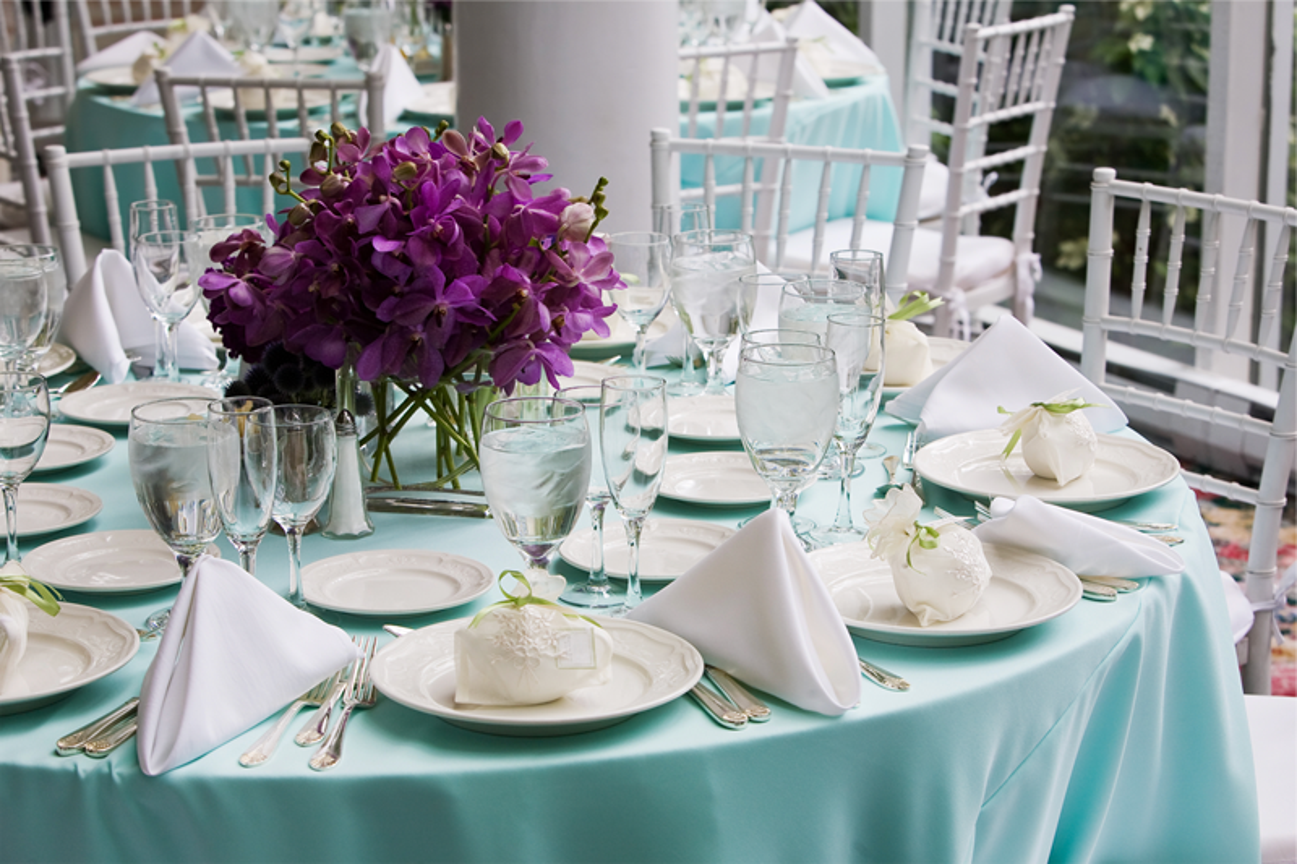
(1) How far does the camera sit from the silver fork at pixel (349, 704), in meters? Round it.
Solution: Around 1.55 m.
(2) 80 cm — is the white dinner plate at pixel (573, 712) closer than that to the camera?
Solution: no
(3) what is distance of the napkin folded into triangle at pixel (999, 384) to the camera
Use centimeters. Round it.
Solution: Around 218 cm.
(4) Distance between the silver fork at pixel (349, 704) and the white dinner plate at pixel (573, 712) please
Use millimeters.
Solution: Close to 182 mm.
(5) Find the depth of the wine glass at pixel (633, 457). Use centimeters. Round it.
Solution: 164 cm or so.
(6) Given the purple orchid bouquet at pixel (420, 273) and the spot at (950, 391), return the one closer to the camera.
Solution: The purple orchid bouquet at pixel (420, 273), by the look of it.
